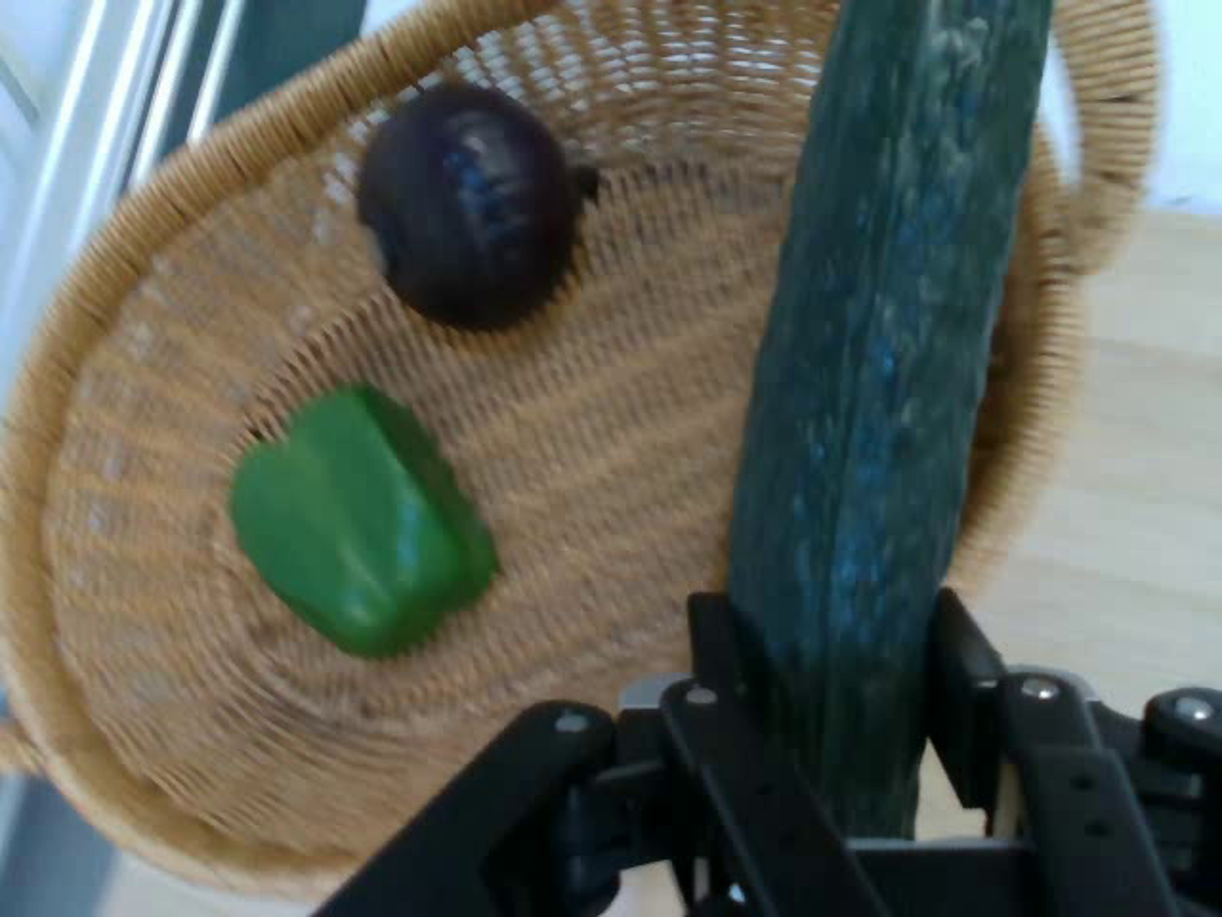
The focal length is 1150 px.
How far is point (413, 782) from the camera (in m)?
0.385
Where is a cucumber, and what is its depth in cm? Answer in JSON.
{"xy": [879, 381], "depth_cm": 15.7}
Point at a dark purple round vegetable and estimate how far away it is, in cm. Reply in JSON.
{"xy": [468, 199], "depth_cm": 35.5}
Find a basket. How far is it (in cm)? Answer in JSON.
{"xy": [153, 478], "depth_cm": 43.7}
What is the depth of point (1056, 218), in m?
0.299
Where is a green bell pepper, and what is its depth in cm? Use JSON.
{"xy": [361, 516], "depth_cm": 35.7}
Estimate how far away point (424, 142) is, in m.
0.357
